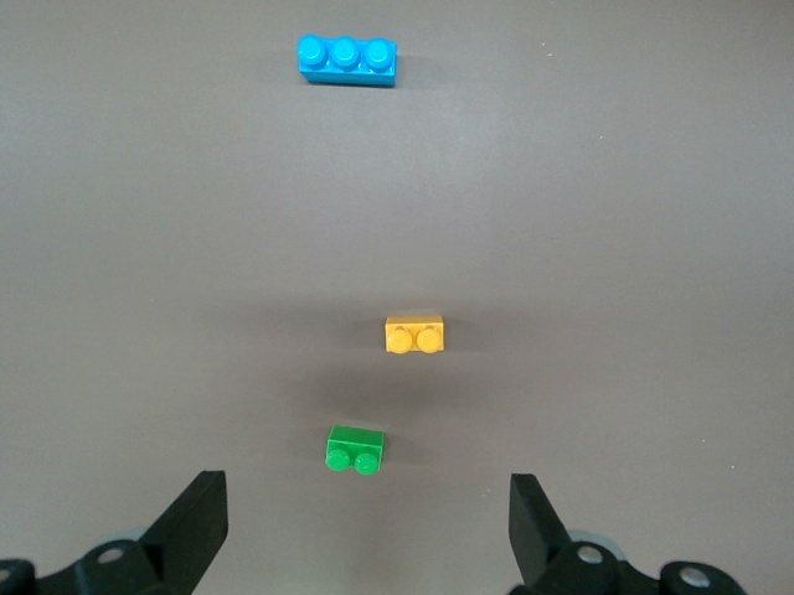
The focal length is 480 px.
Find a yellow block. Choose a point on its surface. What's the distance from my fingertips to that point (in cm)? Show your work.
Where the fingertips would meet: at (370, 484), depth: about 16.4 cm
Yellow block: at (410, 334), depth: about 51.5 cm
Ahead = object depth - fingertip depth = 51.5 - 16.4 = 35.1 cm
Right of the fingertips: about 2.0 cm
Down from the fingertips: about -2.9 cm
Distance = sqrt(ahead^2 + right^2 + down^2) = sqrt(35.1^2 + 2.0^2 + (-2.9)^2) = 35.3 cm
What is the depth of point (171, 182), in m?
0.522
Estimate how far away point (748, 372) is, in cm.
55.8
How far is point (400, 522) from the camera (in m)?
0.601
